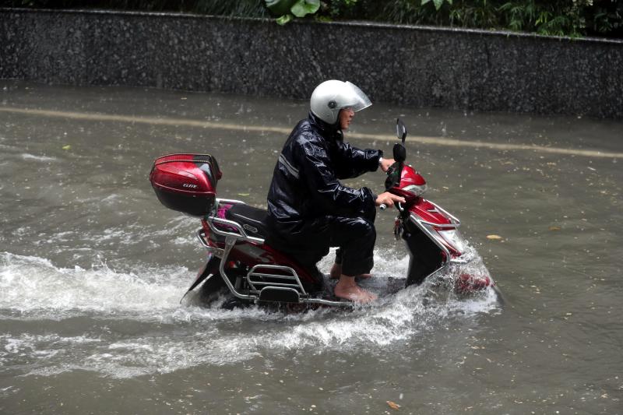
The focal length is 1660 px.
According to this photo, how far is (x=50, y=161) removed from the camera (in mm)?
17193

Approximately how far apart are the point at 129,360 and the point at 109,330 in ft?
2.66

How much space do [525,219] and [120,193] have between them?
12.5ft

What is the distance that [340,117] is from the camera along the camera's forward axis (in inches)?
402

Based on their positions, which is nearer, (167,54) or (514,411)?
(514,411)

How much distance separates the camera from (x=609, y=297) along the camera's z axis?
11.4 m

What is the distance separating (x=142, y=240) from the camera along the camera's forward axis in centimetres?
1337

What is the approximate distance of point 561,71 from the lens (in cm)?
2128

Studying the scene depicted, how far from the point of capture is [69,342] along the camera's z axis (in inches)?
389

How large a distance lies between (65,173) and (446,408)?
864 cm

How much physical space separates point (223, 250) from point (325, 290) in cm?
85

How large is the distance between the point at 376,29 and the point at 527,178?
6.16 m

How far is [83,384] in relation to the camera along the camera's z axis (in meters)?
8.92

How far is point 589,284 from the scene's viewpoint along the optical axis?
1179 cm

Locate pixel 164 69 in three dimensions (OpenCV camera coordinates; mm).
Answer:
(-2154, -2023, 24333)

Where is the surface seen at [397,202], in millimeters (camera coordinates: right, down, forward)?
(526, -29, 10137)

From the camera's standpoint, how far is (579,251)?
1296 centimetres

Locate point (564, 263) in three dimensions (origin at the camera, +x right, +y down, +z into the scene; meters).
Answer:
(1.92, 0.42, 12.53)

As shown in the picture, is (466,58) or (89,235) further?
(466,58)

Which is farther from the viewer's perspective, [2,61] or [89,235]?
[2,61]

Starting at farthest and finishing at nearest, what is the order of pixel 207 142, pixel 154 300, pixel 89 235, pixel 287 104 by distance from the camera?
pixel 287 104
pixel 207 142
pixel 89 235
pixel 154 300

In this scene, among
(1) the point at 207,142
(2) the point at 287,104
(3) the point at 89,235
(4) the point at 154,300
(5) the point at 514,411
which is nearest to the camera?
(5) the point at 514,411

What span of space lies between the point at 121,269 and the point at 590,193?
17.8 ft
